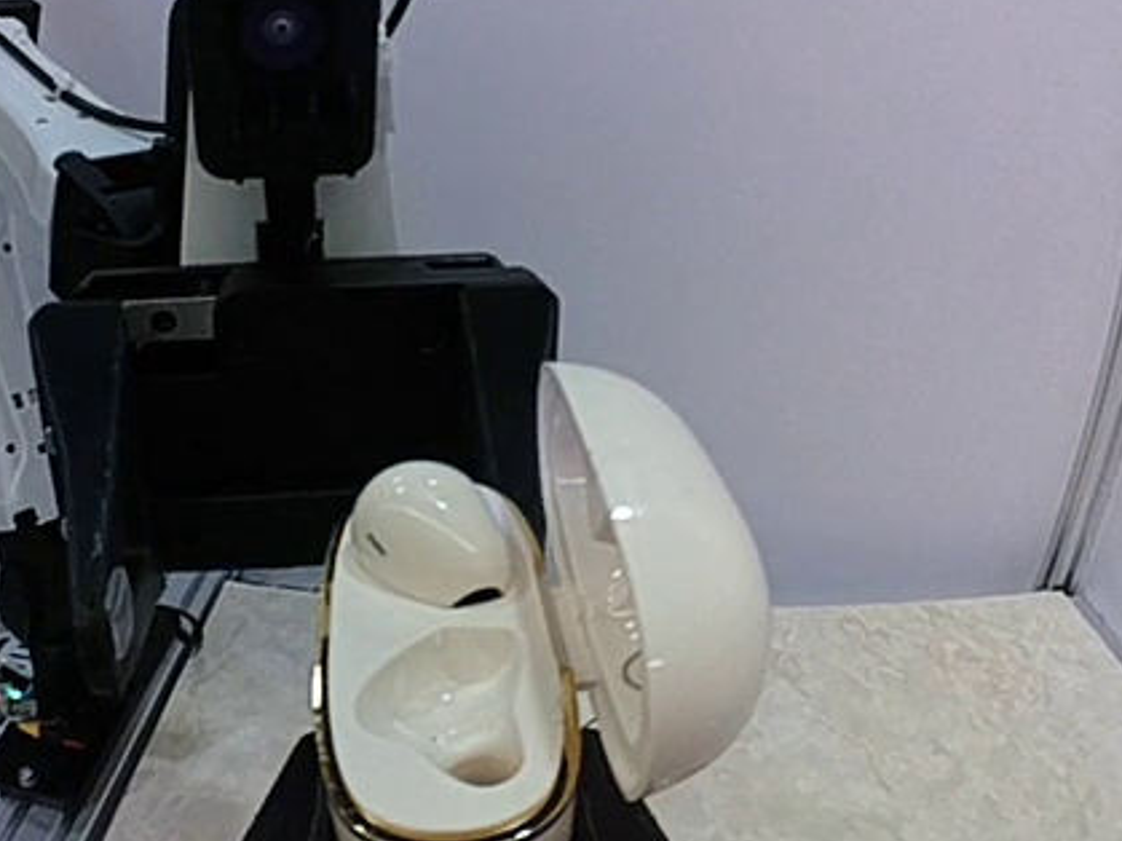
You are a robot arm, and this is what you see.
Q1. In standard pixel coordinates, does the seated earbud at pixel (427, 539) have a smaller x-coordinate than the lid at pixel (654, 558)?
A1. Yes.

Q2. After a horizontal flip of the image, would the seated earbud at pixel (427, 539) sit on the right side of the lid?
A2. Yes.

